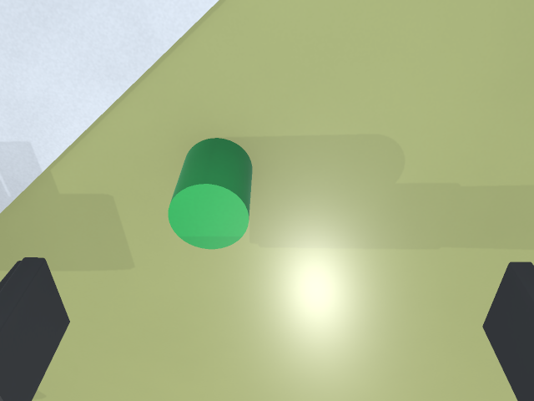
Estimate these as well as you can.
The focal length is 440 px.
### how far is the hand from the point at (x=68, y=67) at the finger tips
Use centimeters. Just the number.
8

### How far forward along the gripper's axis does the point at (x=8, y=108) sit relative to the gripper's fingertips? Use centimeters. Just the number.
3

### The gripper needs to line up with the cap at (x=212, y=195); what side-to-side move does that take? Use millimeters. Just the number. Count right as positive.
-15

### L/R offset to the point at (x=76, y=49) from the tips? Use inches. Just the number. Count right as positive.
-2

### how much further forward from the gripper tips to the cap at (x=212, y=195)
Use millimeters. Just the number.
8

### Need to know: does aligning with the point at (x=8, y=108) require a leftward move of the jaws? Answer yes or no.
Yes

